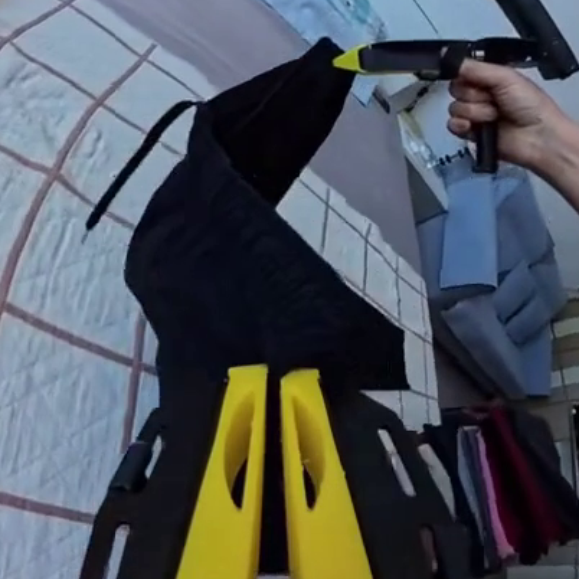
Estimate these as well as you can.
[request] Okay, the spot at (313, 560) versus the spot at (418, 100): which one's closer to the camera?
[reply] the spot at (313, 560)
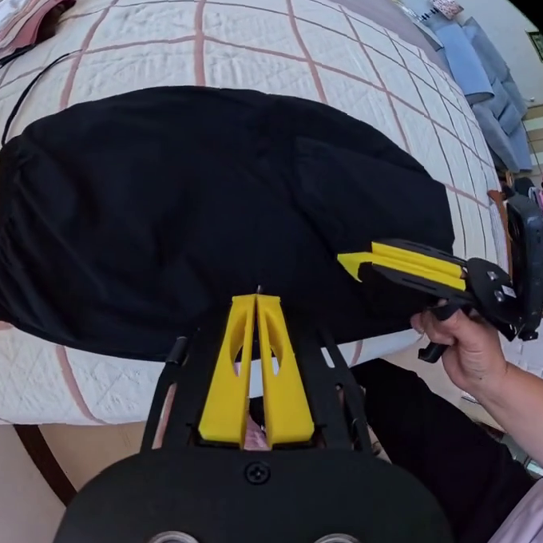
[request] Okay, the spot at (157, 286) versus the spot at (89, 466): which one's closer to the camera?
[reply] the spot at (157, 286)
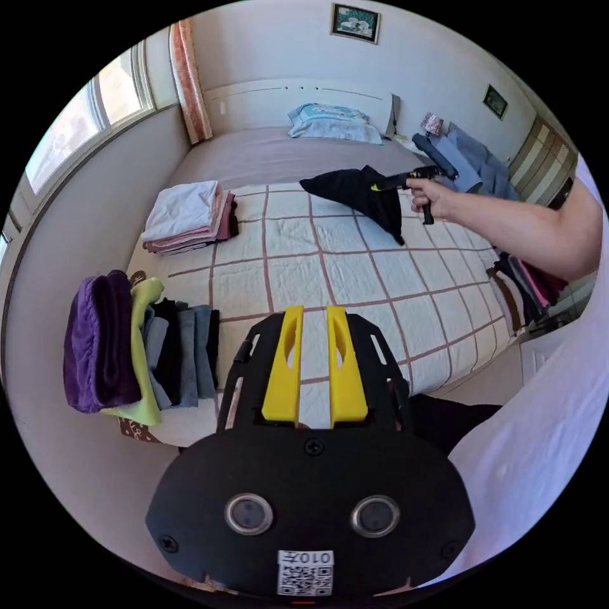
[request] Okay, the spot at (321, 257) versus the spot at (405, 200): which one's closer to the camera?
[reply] the spot at (321, 257)
